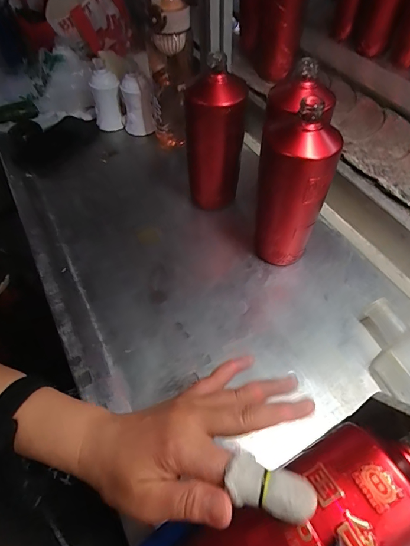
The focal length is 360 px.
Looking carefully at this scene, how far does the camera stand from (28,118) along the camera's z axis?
0.72m

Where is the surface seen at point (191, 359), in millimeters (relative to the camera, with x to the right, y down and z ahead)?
(-16, 101, 422)

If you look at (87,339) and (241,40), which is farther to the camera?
(241,40)

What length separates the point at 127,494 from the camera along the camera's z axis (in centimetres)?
23.6

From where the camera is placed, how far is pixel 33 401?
0.30 meters

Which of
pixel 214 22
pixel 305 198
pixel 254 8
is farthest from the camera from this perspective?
pixel 254 8

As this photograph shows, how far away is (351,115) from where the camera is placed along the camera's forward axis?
2.399 feet

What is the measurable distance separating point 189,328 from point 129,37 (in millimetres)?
790

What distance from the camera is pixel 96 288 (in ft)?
1.61

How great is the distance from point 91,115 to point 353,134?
1.759 ft

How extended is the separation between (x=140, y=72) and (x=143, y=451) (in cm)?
65.5

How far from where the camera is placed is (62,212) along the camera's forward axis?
585mm

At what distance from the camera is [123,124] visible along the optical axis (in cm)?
73.7

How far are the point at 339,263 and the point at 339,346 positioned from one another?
0.14 m

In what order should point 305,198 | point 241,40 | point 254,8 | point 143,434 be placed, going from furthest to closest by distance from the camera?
point 241,40
point 254,8
point 305,198
point 143,434

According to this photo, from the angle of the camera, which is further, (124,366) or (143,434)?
(124,366)

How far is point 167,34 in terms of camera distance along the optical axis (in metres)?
0.56

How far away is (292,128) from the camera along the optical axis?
38.9 centimetres

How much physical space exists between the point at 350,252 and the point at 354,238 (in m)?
0.07

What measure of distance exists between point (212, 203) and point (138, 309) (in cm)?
22.0

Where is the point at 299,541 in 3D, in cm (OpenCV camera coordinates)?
(5.7, 16.2, 21.7)

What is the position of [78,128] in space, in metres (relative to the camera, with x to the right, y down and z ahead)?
(-0.260, -0.298, 0.744)

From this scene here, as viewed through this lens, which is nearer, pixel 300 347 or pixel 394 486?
pixel 394 486
